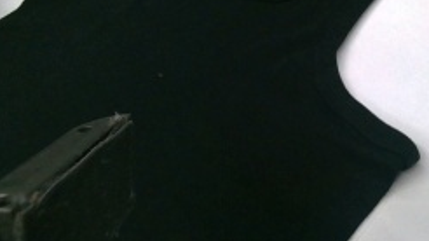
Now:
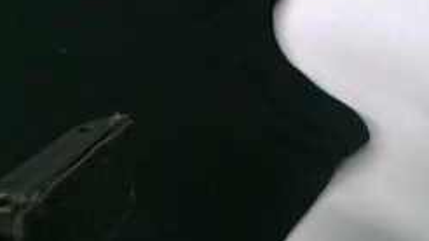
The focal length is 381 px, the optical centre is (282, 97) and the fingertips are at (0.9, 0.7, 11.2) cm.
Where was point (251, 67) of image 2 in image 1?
[322, 99]
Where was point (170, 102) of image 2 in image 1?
[255, 122]
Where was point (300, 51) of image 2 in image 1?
[361, 89]
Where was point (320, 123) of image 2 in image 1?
[381, 144]
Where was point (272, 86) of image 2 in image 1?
[341, 114]
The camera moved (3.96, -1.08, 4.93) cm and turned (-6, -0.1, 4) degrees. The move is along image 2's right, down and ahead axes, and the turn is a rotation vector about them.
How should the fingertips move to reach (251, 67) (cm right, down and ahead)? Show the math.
Match in image 1: (322, 99)
Lens distortion: small
Without the rotation = (322, 99) rotated by (6, 0.1, -4) degrees = (322, 56)
Disparity in x = 322 - 251 = 71 px
Pixels from centre = 322 - 282 = 40 px
Depth = (focal length * move right - pixels from centre * move ahead) / disparity = (381 * 3.96 - 40 * 4.93) / 71 = (1508.76 - 197.2) / 71 = 1311.56 / 71 = 18.5 cm
Right of the camera = (x - centre x) * depth / focal length = (251 - 282) * 18.5 / 381 = -1.5 cm
Down from the camera = (y - centre y) * depth / focal length = (67 - 97) * 18.5 / 381 = -1.5 cm
From the fingertips = (right, down, depth) - fingertips = (-1.5, -1.5, 18.5) - (0.9, 0.7, 11.2) = (-2.4, -2.2, 7.3) cm
Between the fingers? no
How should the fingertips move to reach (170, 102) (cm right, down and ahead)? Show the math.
Match in image 1: (255, 122)
Lens distortion: small
Without the rotation = (255, 122) rotated by (6, 0.1, -4) degrees = (256, 84)
Disparity in x = 256 - 170 = 86 px
Pixels from centre = 256 - 282 = -26 px
Depth = (focal length * move right - pixels from centre * move ahead) / disparity = (381 * 3.96 - (-26) * 4.93) / 86 = (1508.76 - (-128.18)) / 86 = 1636.94 / 86 = 19.0 cm
Right of the camera = (x - centre x) * depth / focal length = (170 - 282) * 19.0 / 381 = -5.6 cm
Down from the camera = (y - centre y) * depth / focal length = (102 - 97) * 19.0 / 381 = 0.2 cm
From the fingertips = (right, down, depth) - fingertips = (-5.6, 0.2, 19.0) - (0.9, 0.7, 11.2) = (-6.5, -0.5, 7.8) cm
Between the fingers? no
